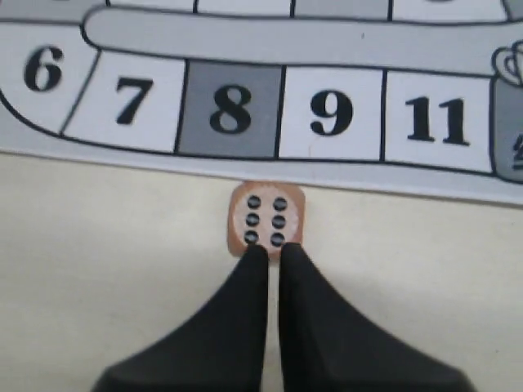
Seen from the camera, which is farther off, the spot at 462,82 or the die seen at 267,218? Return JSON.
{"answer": "spot at 462,82"}
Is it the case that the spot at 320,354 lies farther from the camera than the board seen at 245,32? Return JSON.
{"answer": false}
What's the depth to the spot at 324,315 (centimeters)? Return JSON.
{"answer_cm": 8}
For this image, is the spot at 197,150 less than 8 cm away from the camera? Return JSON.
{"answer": false}
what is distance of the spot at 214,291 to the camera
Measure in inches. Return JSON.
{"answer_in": 7}
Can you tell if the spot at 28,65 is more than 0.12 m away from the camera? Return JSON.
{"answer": true}
